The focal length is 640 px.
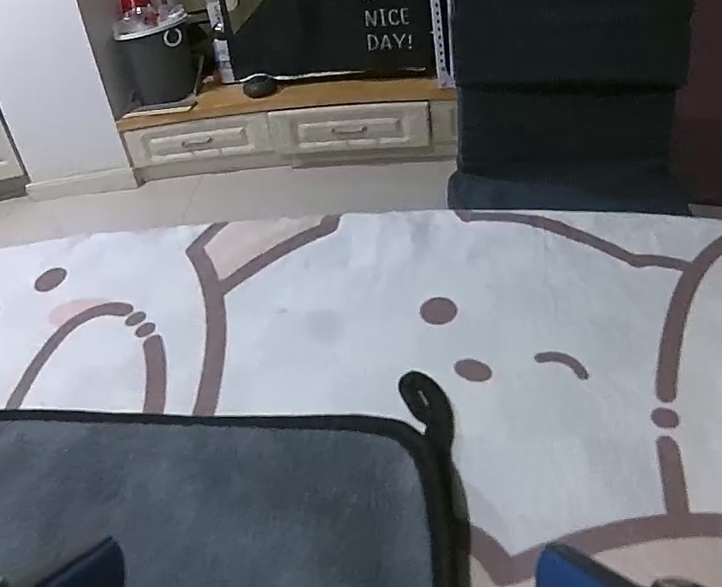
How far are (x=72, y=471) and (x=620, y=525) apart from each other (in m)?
0.242

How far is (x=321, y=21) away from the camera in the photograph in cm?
178.7

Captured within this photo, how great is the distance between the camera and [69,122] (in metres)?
1.944

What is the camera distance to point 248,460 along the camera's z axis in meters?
0.264

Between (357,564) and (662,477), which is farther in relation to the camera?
(662,477)

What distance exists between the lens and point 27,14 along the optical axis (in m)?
1.675

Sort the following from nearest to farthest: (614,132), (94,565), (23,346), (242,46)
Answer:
1. (94,565)
2. (23,346)
3. (614,132)
4. (242,46)

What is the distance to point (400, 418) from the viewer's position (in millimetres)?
283

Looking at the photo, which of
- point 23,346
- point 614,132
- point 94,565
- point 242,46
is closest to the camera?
point 94,565

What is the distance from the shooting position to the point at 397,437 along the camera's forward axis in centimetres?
26.3

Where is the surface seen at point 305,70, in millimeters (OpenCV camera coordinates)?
(-163, -695, 1898)

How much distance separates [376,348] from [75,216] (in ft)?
6.541

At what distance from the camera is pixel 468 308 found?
334mm

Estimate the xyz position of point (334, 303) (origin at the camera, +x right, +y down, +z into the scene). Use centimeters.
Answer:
(-1.4, 0.5, 34.8)

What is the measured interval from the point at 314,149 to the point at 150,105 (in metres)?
0.566

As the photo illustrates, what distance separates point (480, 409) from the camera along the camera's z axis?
11.13 inches

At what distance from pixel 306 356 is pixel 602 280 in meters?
0.170

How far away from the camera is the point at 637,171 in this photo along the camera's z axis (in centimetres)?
101.0

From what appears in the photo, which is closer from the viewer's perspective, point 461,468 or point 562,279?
point 461,468

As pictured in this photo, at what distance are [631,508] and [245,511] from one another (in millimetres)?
159

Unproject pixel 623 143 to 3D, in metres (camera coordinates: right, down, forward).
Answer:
(0.432, -0.260, 0.983)

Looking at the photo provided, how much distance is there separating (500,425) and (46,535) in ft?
0.678

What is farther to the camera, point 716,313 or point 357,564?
point 716,313
